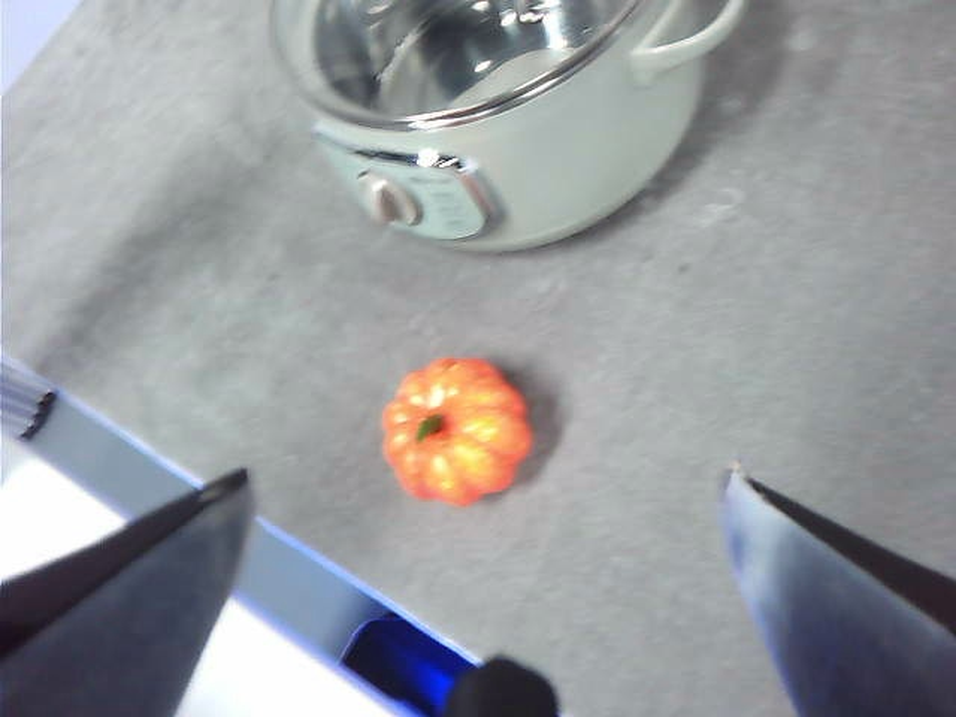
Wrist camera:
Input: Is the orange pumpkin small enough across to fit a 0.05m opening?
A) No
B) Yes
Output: A) No
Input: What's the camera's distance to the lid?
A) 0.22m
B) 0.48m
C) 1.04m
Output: B) 0.48m
